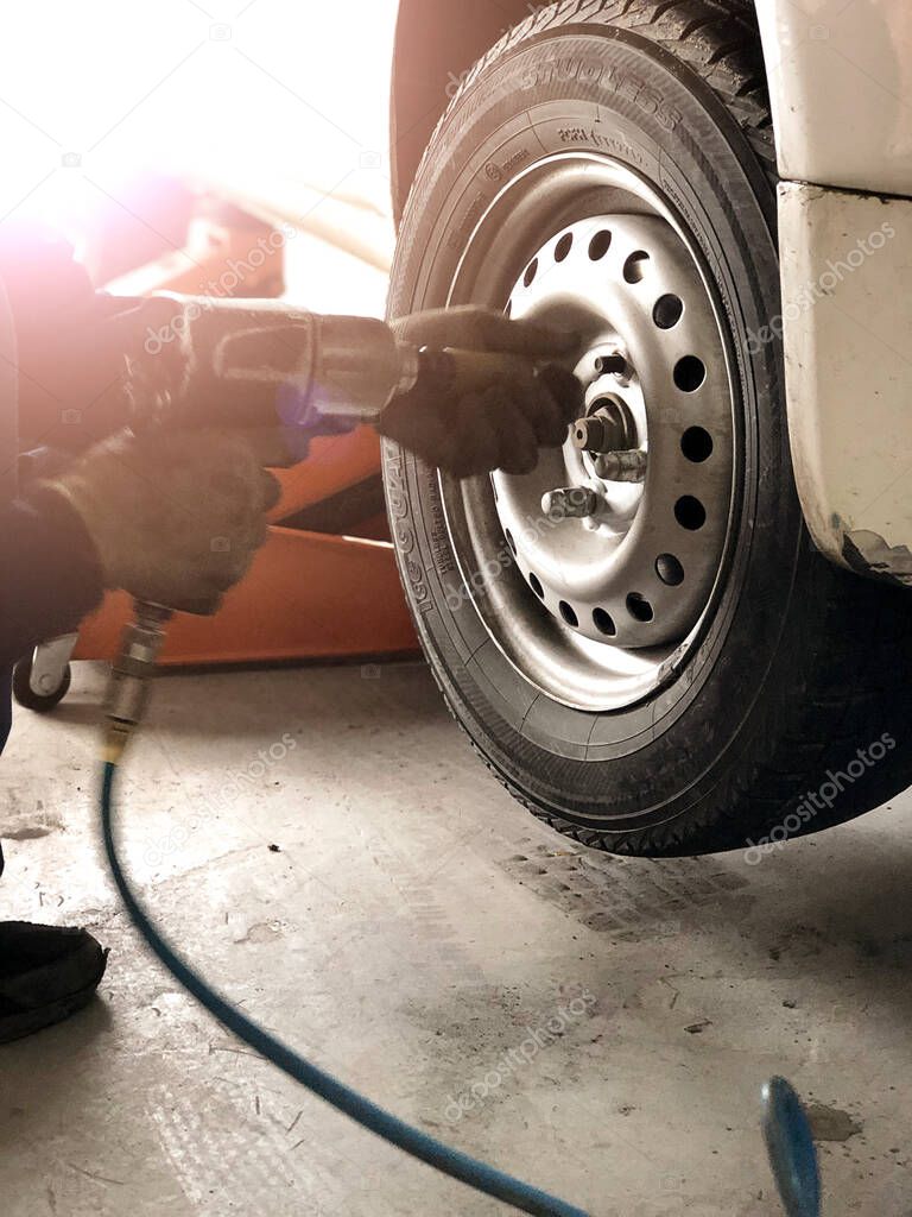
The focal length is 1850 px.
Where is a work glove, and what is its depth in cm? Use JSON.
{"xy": [175, 510], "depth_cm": 106.6}
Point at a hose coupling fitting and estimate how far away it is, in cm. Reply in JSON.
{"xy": [133, 675], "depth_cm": 106.0}
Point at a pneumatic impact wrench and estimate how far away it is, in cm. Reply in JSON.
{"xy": [258, 393], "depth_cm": 109.4}
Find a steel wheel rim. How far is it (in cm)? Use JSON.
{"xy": [640, 543], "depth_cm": 120.0}
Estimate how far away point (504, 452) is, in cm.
125.9
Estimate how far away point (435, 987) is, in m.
1.185
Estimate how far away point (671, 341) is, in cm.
115.7
